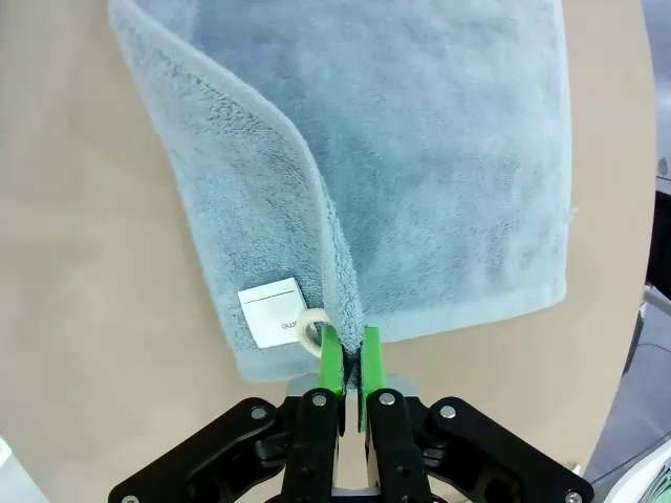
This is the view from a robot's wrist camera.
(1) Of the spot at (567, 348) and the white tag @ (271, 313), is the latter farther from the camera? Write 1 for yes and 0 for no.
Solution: 0
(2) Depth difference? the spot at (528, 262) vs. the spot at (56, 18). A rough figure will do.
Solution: 0.09 m.
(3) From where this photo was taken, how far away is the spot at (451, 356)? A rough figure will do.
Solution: 0.24 m.
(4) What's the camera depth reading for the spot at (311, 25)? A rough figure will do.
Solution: 0.17 m.
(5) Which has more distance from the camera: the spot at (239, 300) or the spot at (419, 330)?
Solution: The spot at (419, 330).
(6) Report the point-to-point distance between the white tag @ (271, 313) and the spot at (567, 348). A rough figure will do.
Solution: 0.23 m.
